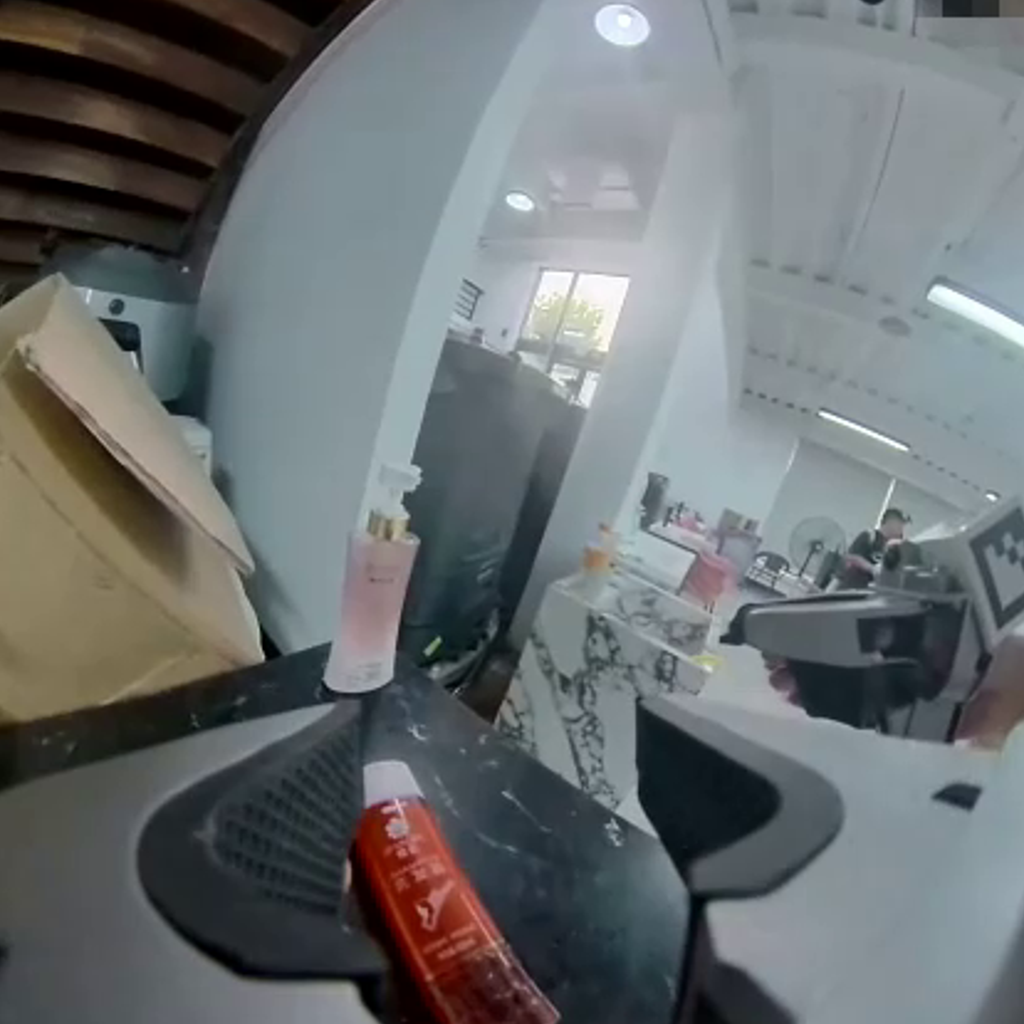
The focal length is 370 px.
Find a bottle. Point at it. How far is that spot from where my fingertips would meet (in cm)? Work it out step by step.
Where the fingertips would meet: pixel (529, 692), depth ≈ 11.0 cm
Bottle: pixel (379, 560), depth ≈ 34.1 cm
Forward = object depth − fingertip depth = 34.1 − 11.0 = 23.1 cm
Right of the fingertips ≈ -12.6 cm
Down from the fingertips ≈ -1.7 cm
Straight-line distance = √(forward² + right² + down²) = √(23.1² + (-12.6)² + (-1.7)²) = 26.4 cm
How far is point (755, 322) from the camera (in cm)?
288.5
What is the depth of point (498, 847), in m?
0.26
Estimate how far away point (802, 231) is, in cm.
156.9
